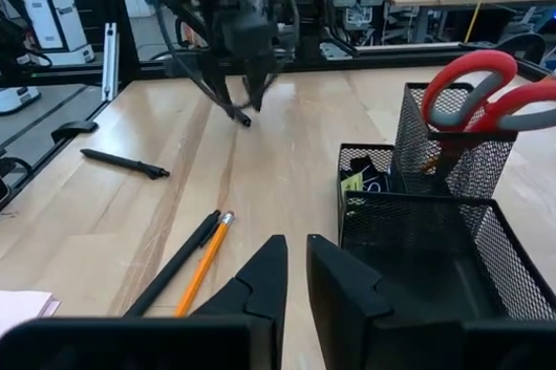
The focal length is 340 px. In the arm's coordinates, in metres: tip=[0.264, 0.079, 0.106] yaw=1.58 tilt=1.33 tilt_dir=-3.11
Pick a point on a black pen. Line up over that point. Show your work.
Black pen: pixel (151, 171)
Spot straight below the gripper: below the image
Gap right in the image ~ -0.143 m
Gap up in the image ~ 0.243 m
Image right, in the arm's axes = (cos(yaw), sin(yaw)) = (cos(1.58), sin(1.58)) = (-0.009, 1.000)
Image up, in the arm's axes = (-sin(yaw), cos(yaw)) = (-1.000, -0.009)
Move = gap right * image right + gap up * image up = -0.143 * (-0.009, 1.000) + 0.243 * (-1.000, -0.009) = (-0.242, -0.145) m
Goal = tip + move = (0.264, 0.079) + (-0.242, -0.145) = (0.022, -0.066) m
Length of the move = sqrt((-0.242)**2 + (-0.145)**2) = 0.282 m
Already lined up (within 0.02 m)? 0.282 >= 0.02, so no
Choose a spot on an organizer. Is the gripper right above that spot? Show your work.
Organizer: pixel (426, 146)
Spot straight below the gripper: below the image
Gap right in the image ~ 0.097 m
Gap up in the image ~ 0.123 m
Image right, in the arm's axes = (cos(yaw), sin(yaw)) = (cos(1.58), sin(1.58)) = (-0.009, 1.000)
Image up, in the arm's axes = (-sin(yaw), cos(yaw)) = (-1.000, -0.009)
Move = gap right * image right + gap up * image up = 0.097 * (-0.009, 1.000) + 0.123 * (-1.000, -0.009) = (-0.124, 0.096) m
Goal = tip + move = (0.264, 0.079) + (-0.124, 0.096) = (0.140, 0.175) m
Length of the move = sqrt((-0.124)**2 + 0.096**2) = 0.157 m
Lined up (within 0.02 m)? 0.157 >= 0.02, so no
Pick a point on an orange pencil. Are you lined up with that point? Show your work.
Orange pencil: pixel (198, 278)
Spot straight below the gripper: below the image
Gap right in the image ~ -0.067 m
Gap up in the image ~ 0.090 m
Image right, in the arm's axes = (cos(yaw), sin(yaw)) = (cos(1.58), sin(1.58)) = (-0.009, 1.000)
Image up, in the arm's axes = (-sin(yaw), cos(yaw)) = (-1.000, -0.009)
Move = gap right * image right + gap up * image up = -0.067 * (-0.009, 1.000) + 0.090 * (-1.000, -0.009) = (-0.089, -0.068) m
Goal = tip + move = (0.264, 0.079) + (-0.089, -0.068) = (0.175, 0.011) m
Length of the move = sqrt((-0.089)**2 + (-0.068)**2) = 0.112 m
Lined up (within 0.02 m)? 0.112 >= 0.02, so no
